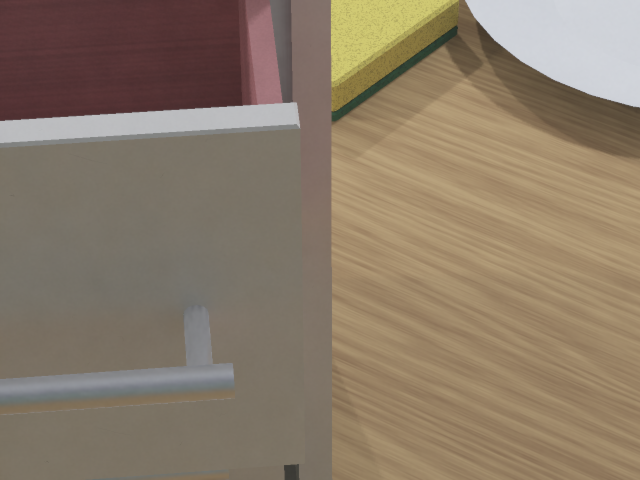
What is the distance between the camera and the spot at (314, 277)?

35.0 inches, roughly.

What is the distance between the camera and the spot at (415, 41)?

47.7 inches, roughly.

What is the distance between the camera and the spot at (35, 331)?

28.4 inches, roughly.

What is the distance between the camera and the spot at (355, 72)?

46.5 inches, roughly.

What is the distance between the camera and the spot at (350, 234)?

44.4 inches, roughly.

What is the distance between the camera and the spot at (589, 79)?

46.8 inches, roughly.

